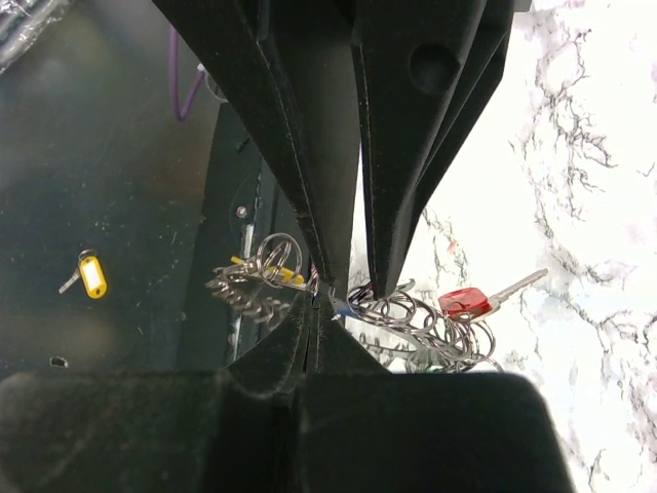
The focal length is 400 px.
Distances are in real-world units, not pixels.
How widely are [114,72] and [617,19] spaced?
1.880 ft

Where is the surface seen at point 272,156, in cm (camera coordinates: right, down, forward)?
(-1.4, -2.2, 9.6)

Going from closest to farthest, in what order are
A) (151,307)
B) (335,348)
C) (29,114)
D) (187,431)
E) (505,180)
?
1. (187,431)
2. (335,348)
3. (505,180)
4. (151,307)
5. (29,114)

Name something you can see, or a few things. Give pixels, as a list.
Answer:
- keyring [398,308]

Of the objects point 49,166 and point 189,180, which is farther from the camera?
point 49,166

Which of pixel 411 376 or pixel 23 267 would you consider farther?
pixel 23 267

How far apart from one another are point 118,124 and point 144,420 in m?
0.546

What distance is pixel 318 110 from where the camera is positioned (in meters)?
0.097

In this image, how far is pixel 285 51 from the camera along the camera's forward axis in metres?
0.078

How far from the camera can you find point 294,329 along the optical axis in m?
0.105

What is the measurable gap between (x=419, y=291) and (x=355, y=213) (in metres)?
0.096

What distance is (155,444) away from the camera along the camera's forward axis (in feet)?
0.100

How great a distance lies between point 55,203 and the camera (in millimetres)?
476

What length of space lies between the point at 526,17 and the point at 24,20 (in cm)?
63.9

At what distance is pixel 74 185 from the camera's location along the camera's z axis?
0.478 m

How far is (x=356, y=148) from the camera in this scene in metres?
0.130

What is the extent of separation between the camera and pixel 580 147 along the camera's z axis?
357 mm

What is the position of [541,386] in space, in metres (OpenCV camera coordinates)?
(0.164, 0.107, 0.311)
